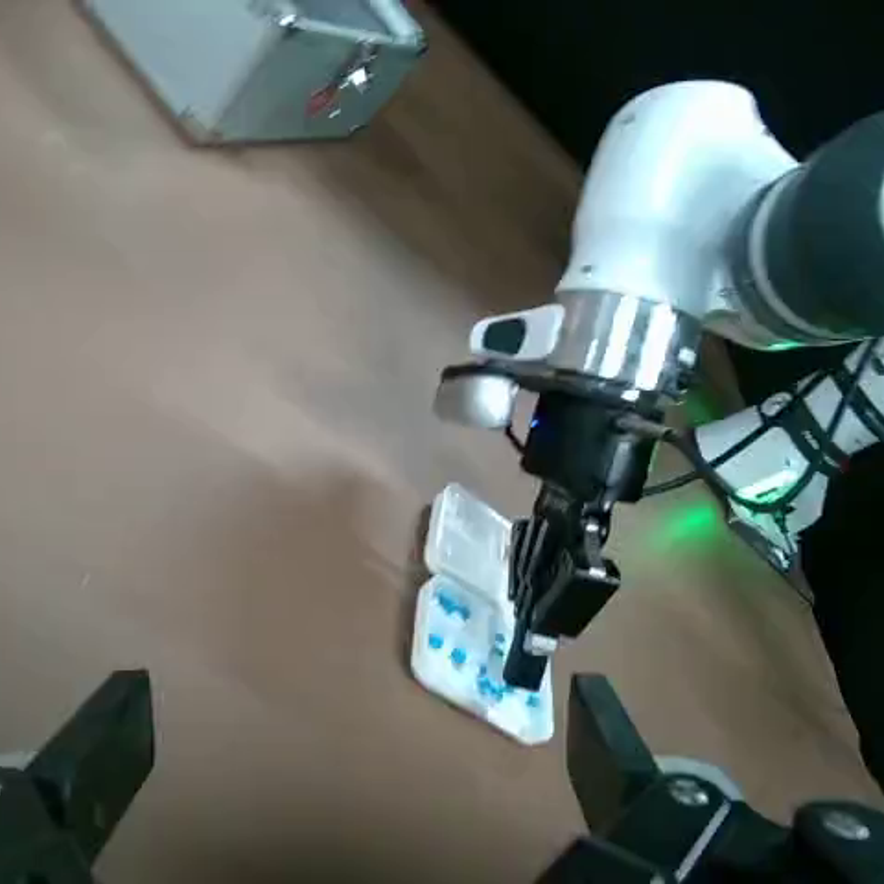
Give me the fingertip distance to the box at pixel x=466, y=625. I need it in mm. Format: JSON
Answer:
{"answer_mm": 299}
